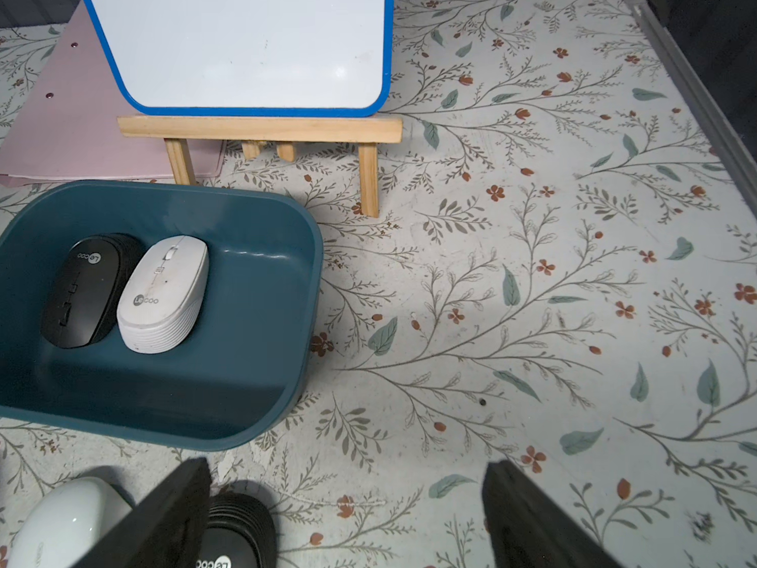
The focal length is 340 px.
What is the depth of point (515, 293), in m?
0.28
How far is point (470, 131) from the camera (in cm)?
35.9
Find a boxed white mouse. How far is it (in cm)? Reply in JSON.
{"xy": [159, 306], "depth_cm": 25.9}
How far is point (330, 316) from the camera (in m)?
0.28
